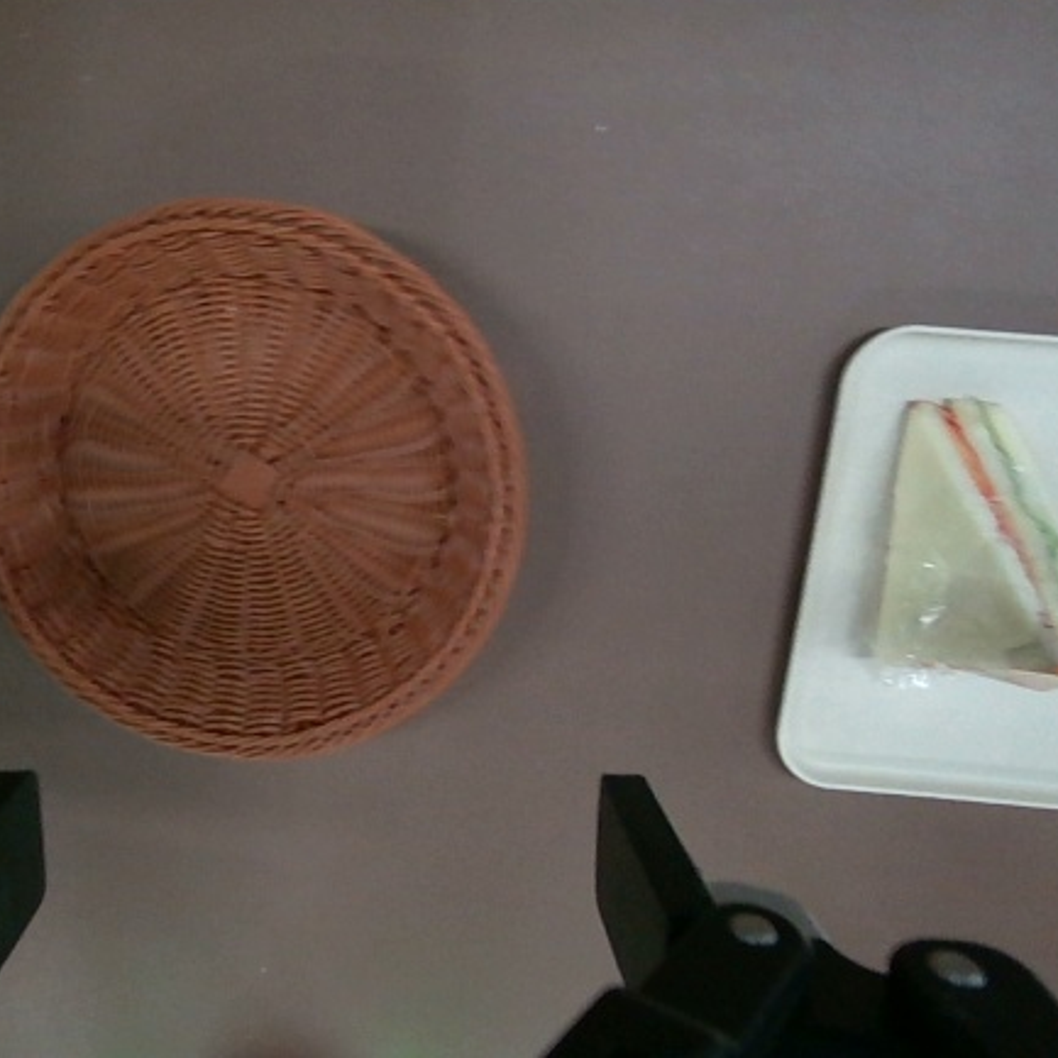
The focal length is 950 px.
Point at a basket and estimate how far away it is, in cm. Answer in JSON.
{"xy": [240, 472], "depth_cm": 52.6}
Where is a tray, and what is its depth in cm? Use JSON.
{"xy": [866, 726], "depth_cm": 54.2}
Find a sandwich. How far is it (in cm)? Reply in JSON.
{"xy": [985, 594], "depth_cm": 51.8}
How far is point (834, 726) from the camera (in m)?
0.544
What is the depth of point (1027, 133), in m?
0.466
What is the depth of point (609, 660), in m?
0.548
